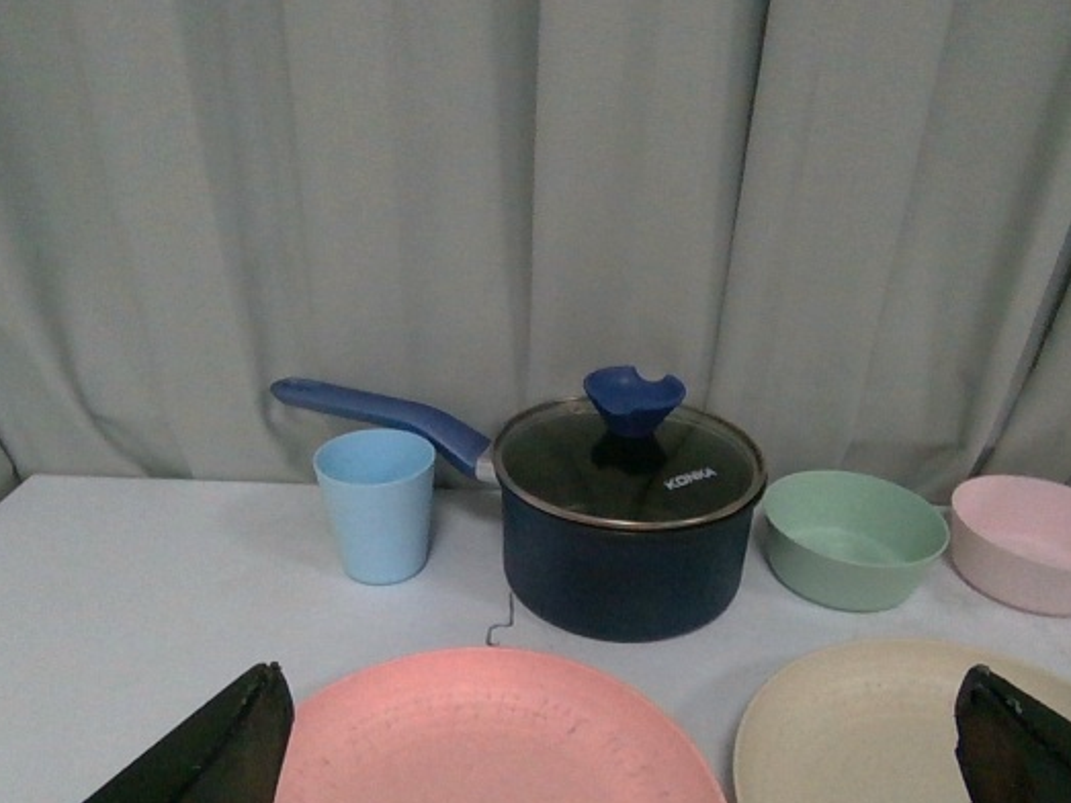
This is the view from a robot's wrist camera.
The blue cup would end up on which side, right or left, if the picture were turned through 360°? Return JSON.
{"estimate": "left"}
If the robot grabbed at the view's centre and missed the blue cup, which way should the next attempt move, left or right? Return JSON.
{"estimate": "left"}
